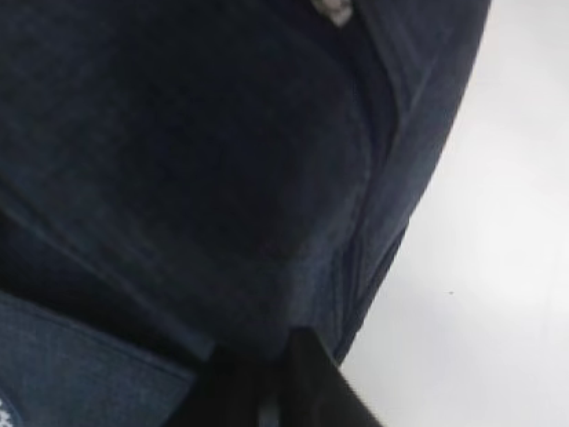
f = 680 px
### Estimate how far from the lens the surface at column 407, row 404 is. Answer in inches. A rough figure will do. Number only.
12

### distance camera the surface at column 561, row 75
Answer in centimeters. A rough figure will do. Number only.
39

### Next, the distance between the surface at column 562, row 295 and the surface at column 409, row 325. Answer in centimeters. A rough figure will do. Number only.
8

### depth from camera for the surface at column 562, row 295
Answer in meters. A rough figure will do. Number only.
0.35

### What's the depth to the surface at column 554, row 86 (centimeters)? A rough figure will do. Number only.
39

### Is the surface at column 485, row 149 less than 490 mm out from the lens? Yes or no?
yes

